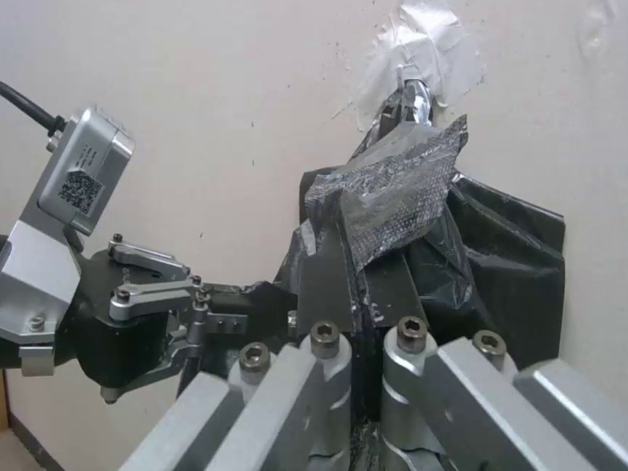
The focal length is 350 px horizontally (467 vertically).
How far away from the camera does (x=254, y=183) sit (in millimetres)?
523

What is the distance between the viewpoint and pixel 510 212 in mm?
330

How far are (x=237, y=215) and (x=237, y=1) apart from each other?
233 millimetres

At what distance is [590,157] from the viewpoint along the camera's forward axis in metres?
0.29

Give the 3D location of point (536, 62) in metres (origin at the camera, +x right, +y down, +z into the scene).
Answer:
(0.198, -0.116, 0.311)

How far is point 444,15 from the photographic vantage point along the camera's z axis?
0.35 metres

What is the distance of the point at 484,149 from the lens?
0.34 metres

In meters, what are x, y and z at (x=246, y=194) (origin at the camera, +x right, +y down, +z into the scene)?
(-0.101, -0.046, 0.534)

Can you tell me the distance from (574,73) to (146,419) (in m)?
0.82

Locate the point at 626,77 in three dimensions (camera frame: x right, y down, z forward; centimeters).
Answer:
(24.8, -9.4, 27.7)

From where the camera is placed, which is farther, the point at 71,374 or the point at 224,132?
the point at 71,374

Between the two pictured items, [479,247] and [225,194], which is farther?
[225,194]

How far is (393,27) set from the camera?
38.4 centimetres

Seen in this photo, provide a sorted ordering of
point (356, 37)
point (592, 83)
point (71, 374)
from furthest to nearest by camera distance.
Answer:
point (71, 374) > point (356, 37) > point (592, 83)

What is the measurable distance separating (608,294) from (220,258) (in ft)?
1.61

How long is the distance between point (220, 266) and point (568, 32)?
49.3cm

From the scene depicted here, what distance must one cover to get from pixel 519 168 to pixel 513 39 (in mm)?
88

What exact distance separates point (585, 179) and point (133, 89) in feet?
2.31

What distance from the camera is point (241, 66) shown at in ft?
1.69

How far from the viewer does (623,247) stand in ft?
0.94

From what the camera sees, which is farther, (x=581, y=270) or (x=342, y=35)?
(x=342, y=35)

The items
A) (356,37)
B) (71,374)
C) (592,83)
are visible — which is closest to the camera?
(592,83)

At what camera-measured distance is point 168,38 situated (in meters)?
0.60
